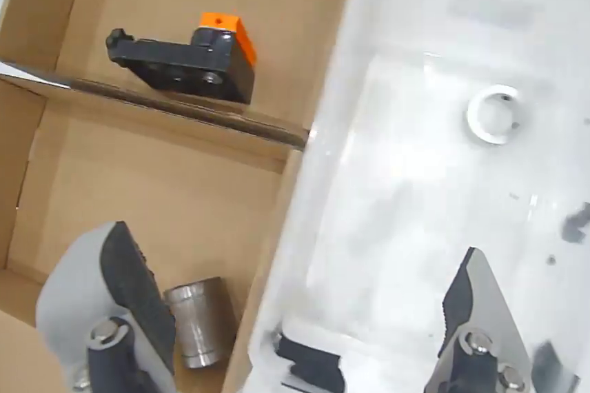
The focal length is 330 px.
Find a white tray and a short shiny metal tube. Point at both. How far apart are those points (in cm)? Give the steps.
White tray: pixel (410, 212), depth: about 29.3 cm
Short shiny metal tube: pixel (195, 325), depth: about 27.7 cm
Offset in the image plane: about 21.0 cm
Depth offset = 29.3 - 27.7 = 1.6 cm
Total distance = sqrt(offset in the image plane^2 + depth offset^2) = sqrt(21.0^2 + 1.6^2) = 21.1 cm
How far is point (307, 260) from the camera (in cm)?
29.8
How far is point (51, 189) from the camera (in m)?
0.351
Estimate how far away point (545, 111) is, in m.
0.274
